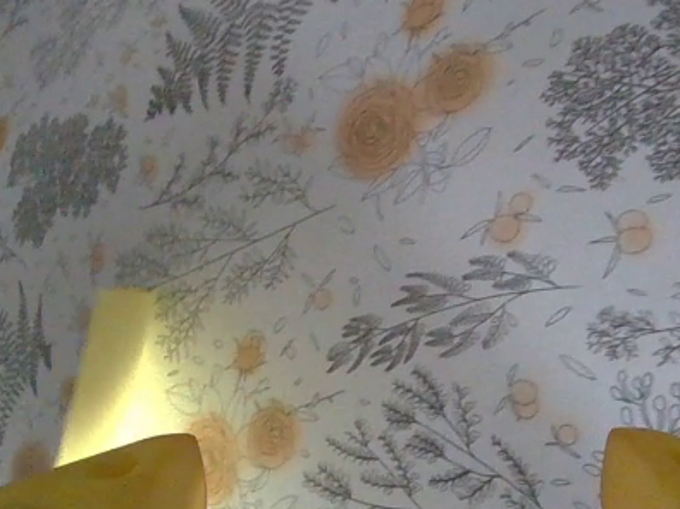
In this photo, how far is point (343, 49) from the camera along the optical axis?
31.1cm

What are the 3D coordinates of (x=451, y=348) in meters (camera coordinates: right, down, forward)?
(0.043, 0.036, 0.257)

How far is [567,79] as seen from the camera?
0.795 feet

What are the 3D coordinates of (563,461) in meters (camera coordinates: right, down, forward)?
(0.076, 0.070, 0.226)

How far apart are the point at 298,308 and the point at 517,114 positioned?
12.8 cm

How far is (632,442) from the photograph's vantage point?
83mm

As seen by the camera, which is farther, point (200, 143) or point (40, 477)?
point (200, 143)

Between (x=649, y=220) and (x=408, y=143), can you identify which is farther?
(x=408, y=143)

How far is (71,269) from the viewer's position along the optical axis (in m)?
0.416

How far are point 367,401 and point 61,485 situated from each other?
8.10 inches

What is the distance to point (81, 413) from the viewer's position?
15.34 inches

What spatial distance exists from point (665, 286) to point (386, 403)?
0.381ft

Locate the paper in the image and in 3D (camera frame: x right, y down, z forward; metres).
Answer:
[116,367], at (-0.120, 0.060, 0.377)

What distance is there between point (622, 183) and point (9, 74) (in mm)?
452

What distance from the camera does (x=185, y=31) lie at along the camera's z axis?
38.5 centimetres

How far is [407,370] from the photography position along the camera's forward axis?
0.268 metres

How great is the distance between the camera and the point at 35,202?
0.453m

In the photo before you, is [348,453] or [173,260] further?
[173,260]
